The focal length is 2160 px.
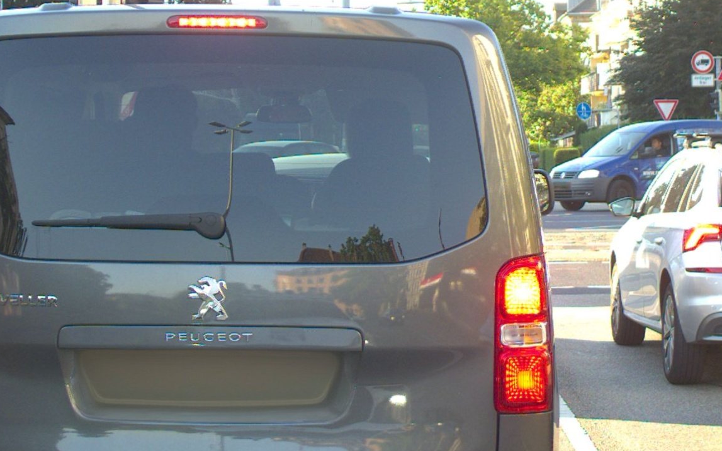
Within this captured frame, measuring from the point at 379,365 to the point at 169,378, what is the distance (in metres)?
0.54

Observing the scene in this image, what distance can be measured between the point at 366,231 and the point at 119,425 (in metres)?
0.80

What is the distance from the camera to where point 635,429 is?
11.7 m

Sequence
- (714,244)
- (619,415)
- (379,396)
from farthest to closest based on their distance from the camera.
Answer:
(714,244) → (619,415) → (379,396)

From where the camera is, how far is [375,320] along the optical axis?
551 cm

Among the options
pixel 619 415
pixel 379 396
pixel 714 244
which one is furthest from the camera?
pixel 714 244

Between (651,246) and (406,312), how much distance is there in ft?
32.0

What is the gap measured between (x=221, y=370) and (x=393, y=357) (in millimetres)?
462

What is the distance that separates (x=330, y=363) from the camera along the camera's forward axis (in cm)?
543

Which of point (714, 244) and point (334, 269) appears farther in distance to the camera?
point (714, 244)

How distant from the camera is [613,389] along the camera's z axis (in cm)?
1366

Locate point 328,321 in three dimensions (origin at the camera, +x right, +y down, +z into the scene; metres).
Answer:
(-0.08, 0.24, 5.52)

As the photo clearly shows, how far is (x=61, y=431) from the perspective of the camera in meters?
5.55

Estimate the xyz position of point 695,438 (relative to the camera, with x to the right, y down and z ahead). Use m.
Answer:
(1.78, 1.12, 11.47)

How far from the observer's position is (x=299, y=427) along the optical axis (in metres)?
5.49

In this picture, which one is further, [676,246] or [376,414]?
[676,246]

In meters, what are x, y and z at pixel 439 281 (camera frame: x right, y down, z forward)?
(0.20, 0.14, 5.51)

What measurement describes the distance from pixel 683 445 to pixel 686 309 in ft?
7.45

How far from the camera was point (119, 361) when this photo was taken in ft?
18.0

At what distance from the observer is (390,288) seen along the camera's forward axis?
551cm

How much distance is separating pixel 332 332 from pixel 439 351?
10.9 inches

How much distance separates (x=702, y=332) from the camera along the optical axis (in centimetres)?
1331

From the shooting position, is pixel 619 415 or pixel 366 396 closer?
pixel 366 396
